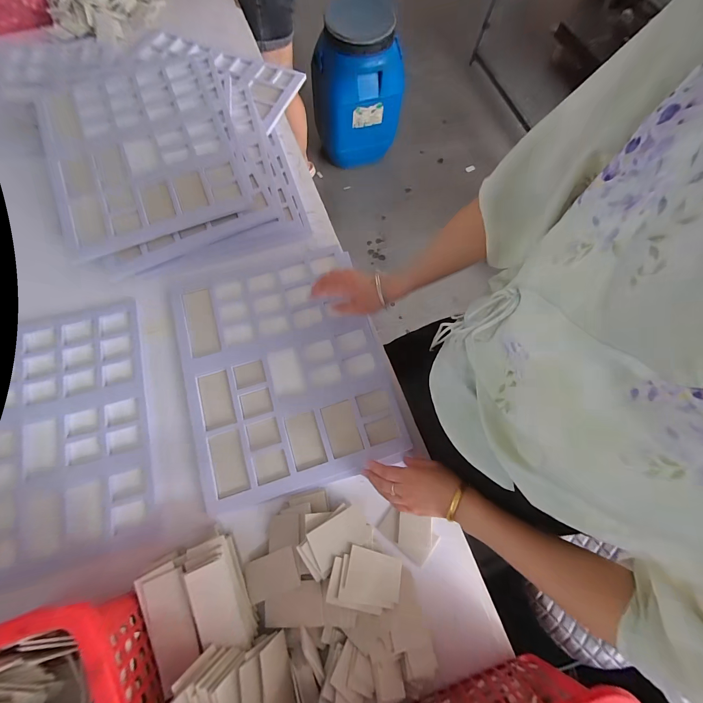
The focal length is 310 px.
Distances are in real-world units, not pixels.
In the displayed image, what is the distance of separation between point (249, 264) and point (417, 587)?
0.653m

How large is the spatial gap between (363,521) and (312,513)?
3.20 inches

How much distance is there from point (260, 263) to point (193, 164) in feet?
0.727

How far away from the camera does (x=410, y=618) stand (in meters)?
0.445

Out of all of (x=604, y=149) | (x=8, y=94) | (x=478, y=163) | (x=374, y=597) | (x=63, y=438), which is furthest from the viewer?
(x=478, y=163)

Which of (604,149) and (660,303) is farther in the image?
(604,149)

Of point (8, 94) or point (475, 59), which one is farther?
point (475, 59)

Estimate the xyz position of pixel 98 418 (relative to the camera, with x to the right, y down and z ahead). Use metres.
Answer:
(-0.438, 0.116, 0.538)

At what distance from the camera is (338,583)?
16.94 inches

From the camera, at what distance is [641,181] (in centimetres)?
18.5

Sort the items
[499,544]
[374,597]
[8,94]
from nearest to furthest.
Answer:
[499,544]
[374,597]
[8,94]

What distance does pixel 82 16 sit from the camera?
79.6cm

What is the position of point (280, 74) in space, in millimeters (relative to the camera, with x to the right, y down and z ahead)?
(-181, -706, 791)

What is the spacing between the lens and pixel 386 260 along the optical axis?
4.887ft

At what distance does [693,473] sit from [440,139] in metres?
2.097

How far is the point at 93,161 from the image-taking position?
62.3cm

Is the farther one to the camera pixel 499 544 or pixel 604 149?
pixel 499 544

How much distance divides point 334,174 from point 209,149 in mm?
1133

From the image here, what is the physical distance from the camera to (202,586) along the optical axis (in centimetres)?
44.3

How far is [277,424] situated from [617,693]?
0.516 m

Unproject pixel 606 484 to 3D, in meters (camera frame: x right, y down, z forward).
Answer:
(0.168, 0.088, 0.204)

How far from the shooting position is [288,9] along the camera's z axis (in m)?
1.008

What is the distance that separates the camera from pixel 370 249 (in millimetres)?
1508
